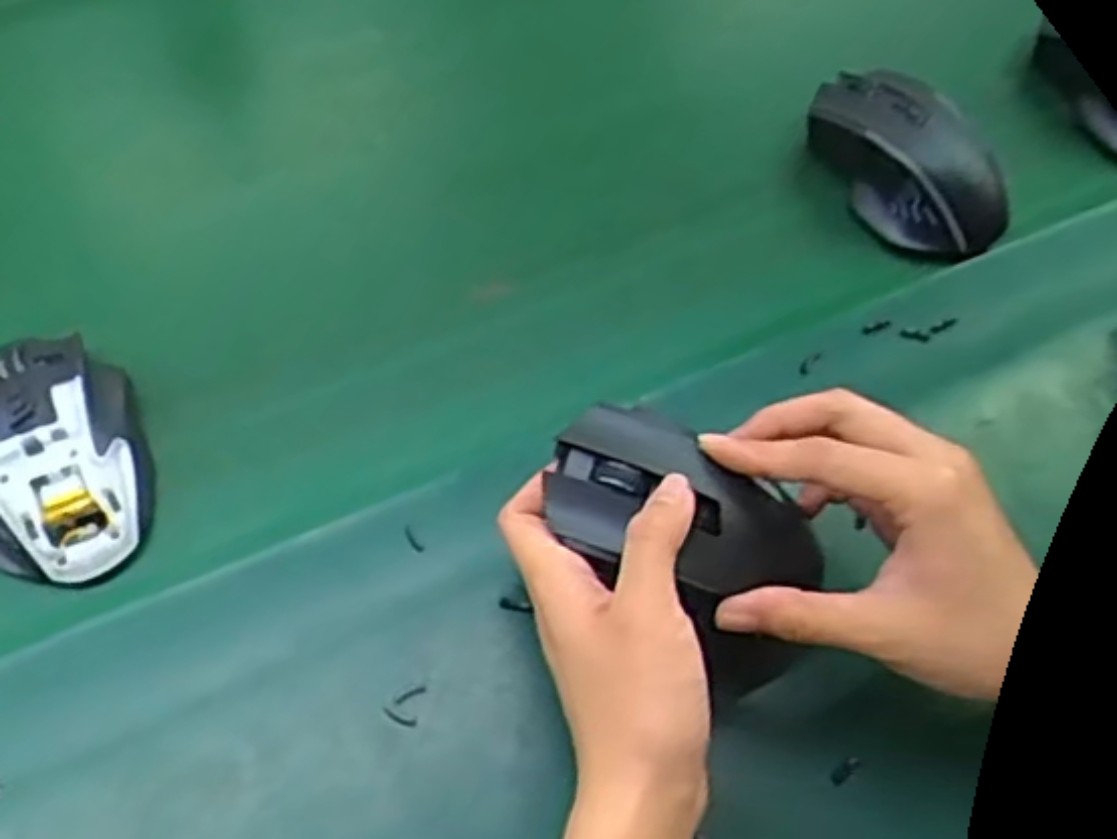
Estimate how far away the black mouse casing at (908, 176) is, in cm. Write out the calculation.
Opposite edges: (844, 70), (976, 256)
Real span ≈ 11.4 cm
Span in pixels = √((976 − 844)² + (256 − 70)²) = 228 px
Focal length ≈ 1130 px
Depth = focal length × real span ÷ span in pixels = 1130 × 11.4 ÷ 228 = 56.5 cm
